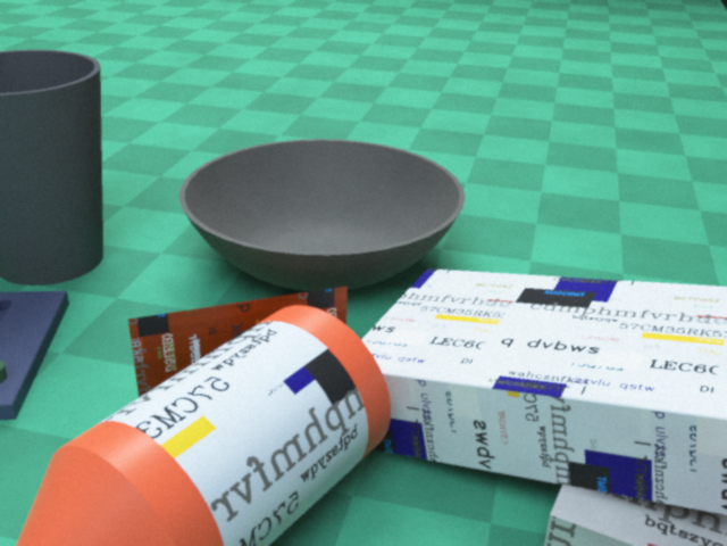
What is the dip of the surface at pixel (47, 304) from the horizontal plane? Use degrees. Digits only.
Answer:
0
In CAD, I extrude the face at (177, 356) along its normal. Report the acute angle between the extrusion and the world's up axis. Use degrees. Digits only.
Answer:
90
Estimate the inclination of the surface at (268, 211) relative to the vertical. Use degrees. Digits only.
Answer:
50
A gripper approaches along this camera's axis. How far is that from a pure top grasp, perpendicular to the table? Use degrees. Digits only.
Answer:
61
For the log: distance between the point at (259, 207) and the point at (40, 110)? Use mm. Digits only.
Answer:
154
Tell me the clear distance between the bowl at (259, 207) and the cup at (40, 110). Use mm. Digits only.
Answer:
45
